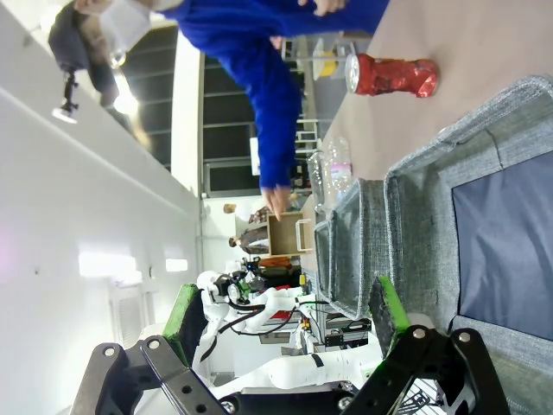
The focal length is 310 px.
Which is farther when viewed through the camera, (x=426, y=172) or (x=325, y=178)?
(x=325, y=178)

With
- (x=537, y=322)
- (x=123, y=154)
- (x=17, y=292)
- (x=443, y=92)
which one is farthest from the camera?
(x=123, y=154)

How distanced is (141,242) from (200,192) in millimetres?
2366

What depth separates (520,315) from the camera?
0.228 meters

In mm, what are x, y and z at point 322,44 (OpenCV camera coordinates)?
(510, -1901, 3169)

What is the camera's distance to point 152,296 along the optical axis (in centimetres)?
354.1

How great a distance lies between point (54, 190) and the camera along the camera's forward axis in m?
1.951

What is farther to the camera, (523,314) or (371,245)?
(371,245)

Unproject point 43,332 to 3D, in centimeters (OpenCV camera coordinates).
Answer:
(-161.9, 82.0, 164.8)

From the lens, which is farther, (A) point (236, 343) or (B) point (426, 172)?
(A) point (236, 343)

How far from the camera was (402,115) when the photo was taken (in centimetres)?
49.1

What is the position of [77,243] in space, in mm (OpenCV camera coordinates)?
(-1628, 239, 2207)

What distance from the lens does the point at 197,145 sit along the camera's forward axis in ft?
17.764

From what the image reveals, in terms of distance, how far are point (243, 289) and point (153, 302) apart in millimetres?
2868

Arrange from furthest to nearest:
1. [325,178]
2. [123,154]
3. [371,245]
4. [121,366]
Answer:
[123,154], [325,178], [371,245], [121,366]

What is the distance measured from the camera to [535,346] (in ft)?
0.653

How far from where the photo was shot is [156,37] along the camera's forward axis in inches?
204.40

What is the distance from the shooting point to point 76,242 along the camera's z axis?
2.196 meters

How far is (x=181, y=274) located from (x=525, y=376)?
481.0cm

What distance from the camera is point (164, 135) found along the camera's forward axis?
5.221 metres

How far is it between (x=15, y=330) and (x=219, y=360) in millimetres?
4131

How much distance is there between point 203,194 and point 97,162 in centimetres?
322.3

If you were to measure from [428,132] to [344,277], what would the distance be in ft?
1.310
